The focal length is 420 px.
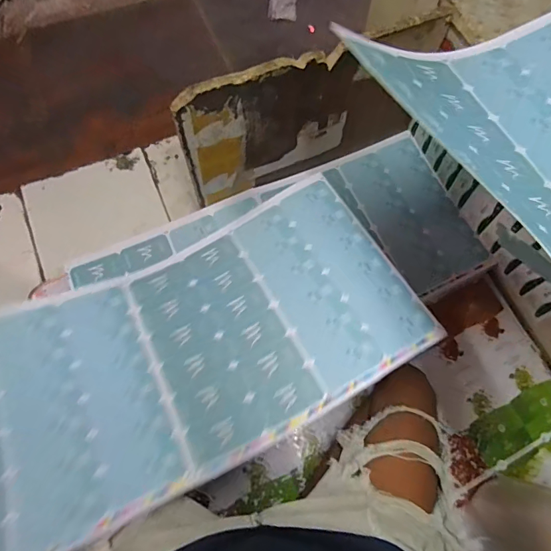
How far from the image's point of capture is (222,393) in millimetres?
621

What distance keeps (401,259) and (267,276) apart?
1.057 feet

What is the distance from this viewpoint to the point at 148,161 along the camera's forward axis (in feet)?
3.60

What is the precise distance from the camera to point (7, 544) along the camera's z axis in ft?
1.69

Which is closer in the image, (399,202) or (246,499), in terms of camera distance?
(246,499)

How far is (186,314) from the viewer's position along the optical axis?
698 millimetres

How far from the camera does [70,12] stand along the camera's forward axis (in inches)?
49.63

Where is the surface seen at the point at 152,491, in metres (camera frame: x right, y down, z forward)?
(-0.144, 0.256, 0.535)

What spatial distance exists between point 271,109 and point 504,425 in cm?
72.5

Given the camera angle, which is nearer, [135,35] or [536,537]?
[536,537]

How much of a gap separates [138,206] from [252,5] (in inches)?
29.05

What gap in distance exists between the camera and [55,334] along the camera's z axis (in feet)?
2.21

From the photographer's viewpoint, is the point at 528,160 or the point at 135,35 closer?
the point at 528,160

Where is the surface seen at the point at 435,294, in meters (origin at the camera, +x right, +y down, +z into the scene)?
(0.334, 0.037, 0.856)

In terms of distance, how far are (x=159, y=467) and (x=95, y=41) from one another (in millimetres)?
1138

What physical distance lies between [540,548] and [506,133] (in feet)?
1.96

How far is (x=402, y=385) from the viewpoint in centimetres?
74.7

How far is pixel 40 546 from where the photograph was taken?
1.661 feet

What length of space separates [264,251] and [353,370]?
0.25 m

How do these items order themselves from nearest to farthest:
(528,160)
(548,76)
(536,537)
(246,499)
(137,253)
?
1. (528,160)
2. (548,76)
3. (536,537)
4. (246,499)
5. (137,253)

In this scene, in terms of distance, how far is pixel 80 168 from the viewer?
1087mm

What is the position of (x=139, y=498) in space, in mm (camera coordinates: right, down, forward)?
(-157, 260, 529)

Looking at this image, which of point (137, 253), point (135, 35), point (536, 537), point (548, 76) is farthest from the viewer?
point (135, 35)
